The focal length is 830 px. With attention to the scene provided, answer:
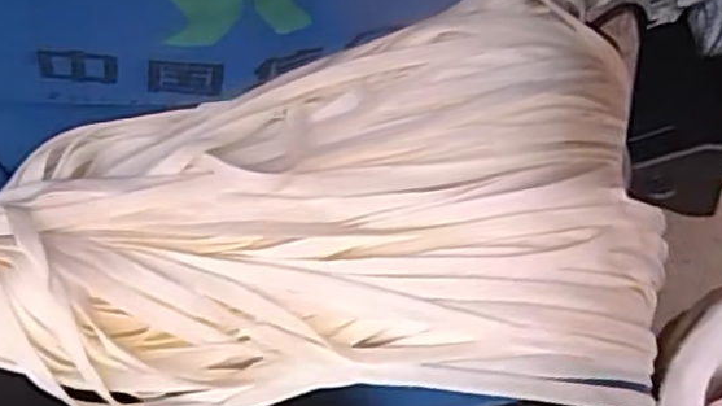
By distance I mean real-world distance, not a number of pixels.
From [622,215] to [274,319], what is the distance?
0.15 meters

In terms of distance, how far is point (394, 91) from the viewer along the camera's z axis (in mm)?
351

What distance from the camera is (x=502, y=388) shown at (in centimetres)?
33.5

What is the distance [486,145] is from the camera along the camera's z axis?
34.6cm

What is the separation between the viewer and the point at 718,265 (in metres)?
0.44

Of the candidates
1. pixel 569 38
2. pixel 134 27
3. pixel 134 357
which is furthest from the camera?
pixel 569 38

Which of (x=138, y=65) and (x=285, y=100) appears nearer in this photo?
(x=138, y=65)

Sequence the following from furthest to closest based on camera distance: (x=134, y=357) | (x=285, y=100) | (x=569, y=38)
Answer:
(x=569, y=38), (x=285, y=100), (x=134, y=357)

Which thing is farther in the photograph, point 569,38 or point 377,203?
point 569,38

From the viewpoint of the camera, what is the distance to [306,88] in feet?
1.15

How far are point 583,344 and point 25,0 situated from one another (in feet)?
0.81

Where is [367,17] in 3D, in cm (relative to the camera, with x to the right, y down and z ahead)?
(0.2, -7.4, 33.1)

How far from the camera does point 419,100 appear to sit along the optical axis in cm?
35.0

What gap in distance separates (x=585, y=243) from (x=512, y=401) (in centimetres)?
7.0

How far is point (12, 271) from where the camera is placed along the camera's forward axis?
0.29 meters

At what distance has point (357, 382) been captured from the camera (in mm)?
343

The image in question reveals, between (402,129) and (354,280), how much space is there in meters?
0.07

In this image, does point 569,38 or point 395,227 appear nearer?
point 395,227

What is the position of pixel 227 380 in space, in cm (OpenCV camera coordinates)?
(-5.4, 7.2, 33.4)

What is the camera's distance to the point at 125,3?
27.1 cm

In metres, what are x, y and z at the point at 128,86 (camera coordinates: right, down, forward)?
(-0.090, -0.045, 0.311)

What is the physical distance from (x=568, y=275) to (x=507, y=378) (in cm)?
4.8

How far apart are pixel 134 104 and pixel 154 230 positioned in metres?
0.05
